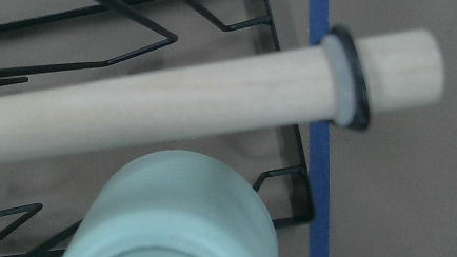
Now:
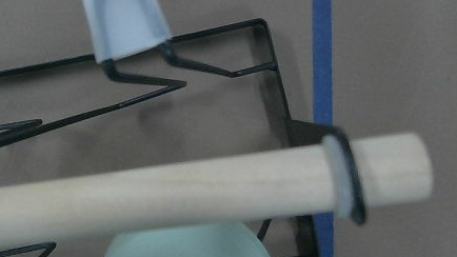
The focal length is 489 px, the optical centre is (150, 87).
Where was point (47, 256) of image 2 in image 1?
[33, 216]
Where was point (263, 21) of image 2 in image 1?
out of view
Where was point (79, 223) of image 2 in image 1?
[52, 135]
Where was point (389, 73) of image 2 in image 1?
[388, 27]
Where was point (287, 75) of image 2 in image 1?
[283, 30]
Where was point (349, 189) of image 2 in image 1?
[350, 89]
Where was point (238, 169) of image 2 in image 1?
[228, 70]
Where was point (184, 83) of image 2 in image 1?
[175, 37]
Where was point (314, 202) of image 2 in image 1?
[312, 105]
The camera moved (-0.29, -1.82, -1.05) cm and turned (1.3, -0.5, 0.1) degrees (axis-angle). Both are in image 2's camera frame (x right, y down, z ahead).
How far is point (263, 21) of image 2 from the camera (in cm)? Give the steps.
Same point in image 1: out of view, so can't triangulate
Depth: about 27.1 cm
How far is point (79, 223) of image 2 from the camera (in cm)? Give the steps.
Same point in image 1: (52, 135)
Lens distortion: small
With the camera's turn undone = (52, 135) rotated by (-1.3, 0.5, -0.1) degrees = (56, 146)
Parallax in y = 146 - 223 = -77 px
Pixels from centre = 146 - 87 = 59 px
Depth = (focal length * move down - pixels from centre * move ahead) / parallax = (489 * (-1.82) - 59 * (-1.05)) / (-77) = (-889.98 - (-61.95)) / (-77) = -828.03 / (-77) = 10.8 cm
